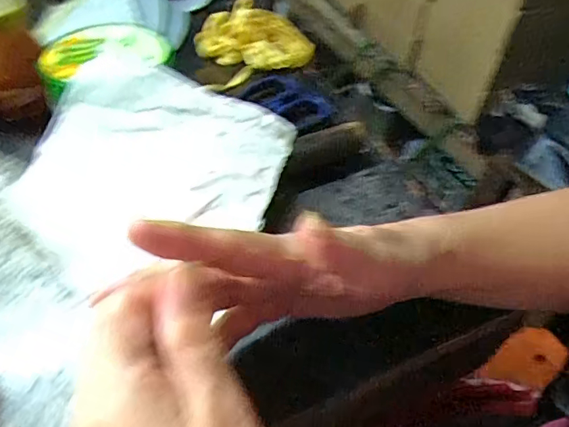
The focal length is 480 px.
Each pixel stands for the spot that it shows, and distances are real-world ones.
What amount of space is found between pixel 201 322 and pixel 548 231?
8.93 inches

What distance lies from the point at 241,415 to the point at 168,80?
282 mm

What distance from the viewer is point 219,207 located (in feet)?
1.07

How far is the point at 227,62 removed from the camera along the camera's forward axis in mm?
519

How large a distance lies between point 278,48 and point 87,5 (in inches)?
8.49

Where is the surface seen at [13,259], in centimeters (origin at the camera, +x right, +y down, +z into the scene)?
(-16.8, 2.9, 29.4)

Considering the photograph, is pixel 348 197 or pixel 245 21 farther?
pixel 245 21

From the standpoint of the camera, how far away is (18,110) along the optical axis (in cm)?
41.5

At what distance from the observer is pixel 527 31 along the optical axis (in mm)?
825

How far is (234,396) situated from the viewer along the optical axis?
169 millimetres

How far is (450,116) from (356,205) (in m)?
0.73

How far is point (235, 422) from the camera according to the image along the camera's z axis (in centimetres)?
16.5

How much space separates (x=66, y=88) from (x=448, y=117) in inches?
32.92

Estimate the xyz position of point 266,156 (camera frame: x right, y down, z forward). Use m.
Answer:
(-0.014, -0.043, 0.363)

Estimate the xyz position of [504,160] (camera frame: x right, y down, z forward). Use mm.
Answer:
(306, -73, 687)

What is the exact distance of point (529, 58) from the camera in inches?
35.51

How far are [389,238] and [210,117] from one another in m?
0.19

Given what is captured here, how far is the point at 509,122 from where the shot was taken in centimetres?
66.0

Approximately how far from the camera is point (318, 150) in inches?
15.36

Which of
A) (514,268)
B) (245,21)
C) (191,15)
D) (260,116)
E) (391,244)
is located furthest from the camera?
(191,15)

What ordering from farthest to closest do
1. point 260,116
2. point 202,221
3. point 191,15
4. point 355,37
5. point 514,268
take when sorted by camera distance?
point 355,37 → point 191,15 → point 260,116 → point 202,221 → point 514,268

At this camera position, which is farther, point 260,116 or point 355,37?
point 355,37

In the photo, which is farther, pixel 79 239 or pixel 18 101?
pixel 18 101
